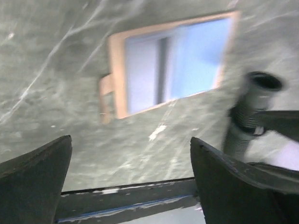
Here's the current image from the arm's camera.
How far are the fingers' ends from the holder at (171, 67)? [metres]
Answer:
~0.123 m
